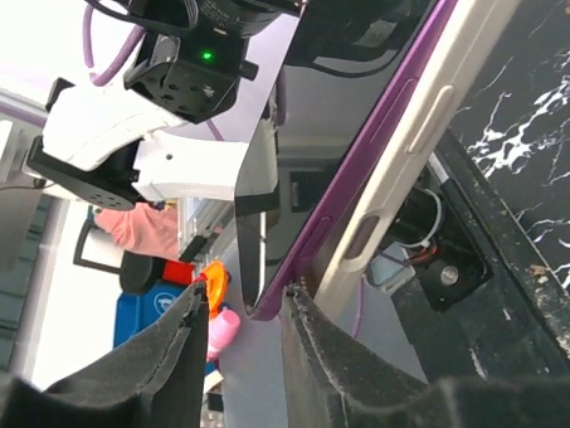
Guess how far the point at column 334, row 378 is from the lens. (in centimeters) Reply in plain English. The distance from the camera to the point at column 334, row 378 is 7.8 cm.
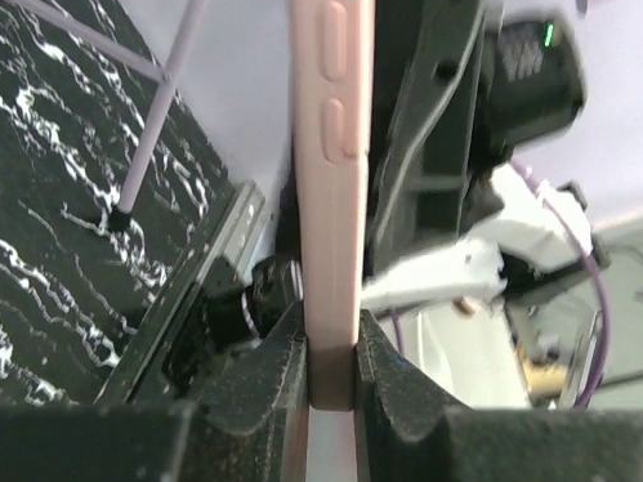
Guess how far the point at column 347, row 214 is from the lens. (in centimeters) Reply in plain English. The distance from the camera to the point at column 347, row 214 is 9.5 cm.
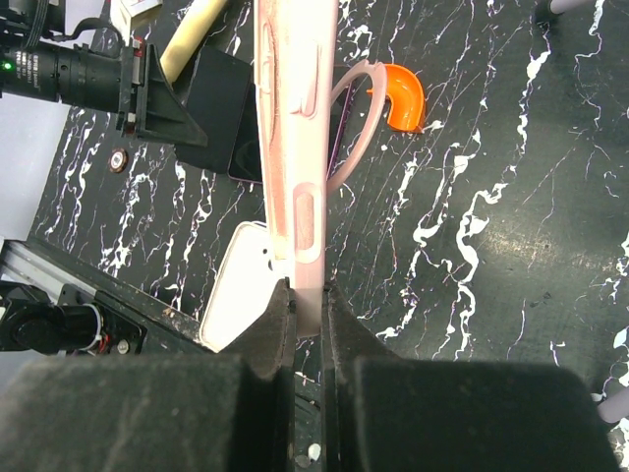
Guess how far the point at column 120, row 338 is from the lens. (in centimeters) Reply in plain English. The distance from the camera to the point at column 120, row 338 is 53.4 cm.
